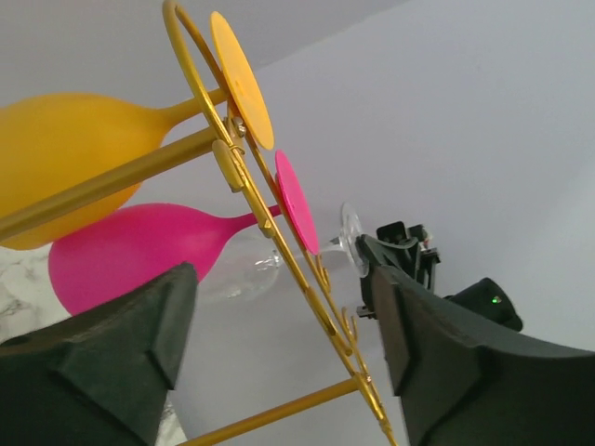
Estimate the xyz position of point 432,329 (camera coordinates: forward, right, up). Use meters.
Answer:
(0.085, 0.031, -0.024)

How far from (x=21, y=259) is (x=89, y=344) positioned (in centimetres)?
44.5

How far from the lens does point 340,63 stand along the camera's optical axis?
0.55 m

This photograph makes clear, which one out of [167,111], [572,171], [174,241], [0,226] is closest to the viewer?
[0,226]

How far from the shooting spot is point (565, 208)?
52.3cm

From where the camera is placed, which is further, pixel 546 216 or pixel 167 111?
pixel 546 216

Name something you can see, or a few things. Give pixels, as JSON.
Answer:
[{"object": "wine glass rack", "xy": [112, 181]}]

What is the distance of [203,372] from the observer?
0.60 metres

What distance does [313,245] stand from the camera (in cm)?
25.6

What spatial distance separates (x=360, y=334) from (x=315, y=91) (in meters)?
0.38

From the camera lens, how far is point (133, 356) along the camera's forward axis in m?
0.09

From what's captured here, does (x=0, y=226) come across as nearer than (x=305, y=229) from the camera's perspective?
Yes

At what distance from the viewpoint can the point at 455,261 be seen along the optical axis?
0.55 metres

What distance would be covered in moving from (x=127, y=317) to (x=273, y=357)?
21.26 inches

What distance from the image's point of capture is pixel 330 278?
57.7cm

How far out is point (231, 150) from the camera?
13.4 centimetres

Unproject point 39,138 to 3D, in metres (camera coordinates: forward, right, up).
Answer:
(0.185, -0.134, 0.045)

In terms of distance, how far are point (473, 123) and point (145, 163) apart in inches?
19.83
